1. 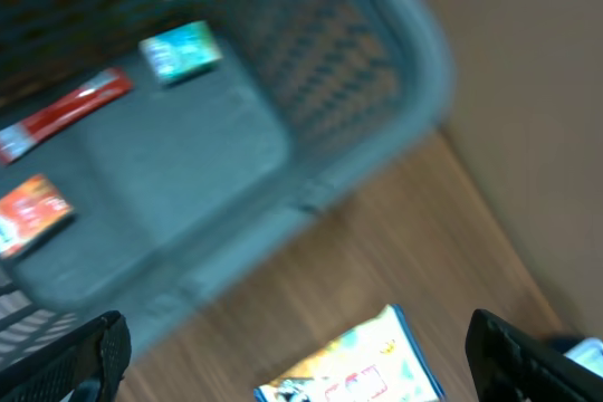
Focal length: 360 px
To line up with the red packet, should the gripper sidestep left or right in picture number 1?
Left
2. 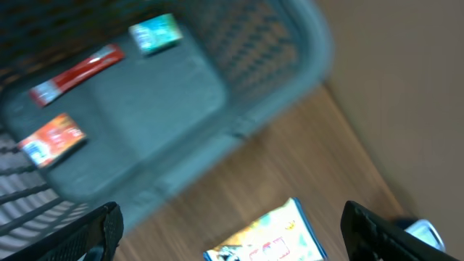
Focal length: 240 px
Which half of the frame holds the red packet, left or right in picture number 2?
Left
